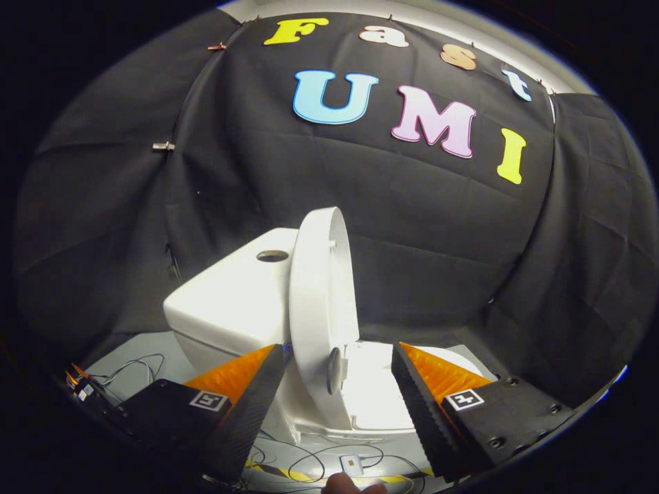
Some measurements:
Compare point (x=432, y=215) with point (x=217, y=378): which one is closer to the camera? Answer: In this photo, of point (x=432, y=215) and point (x=217, y=378), the one closer to the camera is point (x=217, y=378).
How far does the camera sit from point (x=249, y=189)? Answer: The z-distance from the camera to point (x=249, y=189) is 83.3 cm.
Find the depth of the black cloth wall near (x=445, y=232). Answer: The black cloth wall near (x=445, y=232) sits 84.2 cm from the camera.
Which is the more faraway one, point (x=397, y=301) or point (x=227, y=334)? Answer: Of point (x=397, y=301) and point (x=227, y=334), the more distant from the viewpoint is point (x=397, y=301).
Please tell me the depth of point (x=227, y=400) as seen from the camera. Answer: The camera sees point (x=227, y=400) at a depth of 6.6 cm.
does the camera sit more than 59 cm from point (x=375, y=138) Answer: yes
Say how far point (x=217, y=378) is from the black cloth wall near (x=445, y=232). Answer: The Euclidean distance from point (x=217, y=378) to the black cloth wall near (x=445, y=232) measures 93.7 cm.
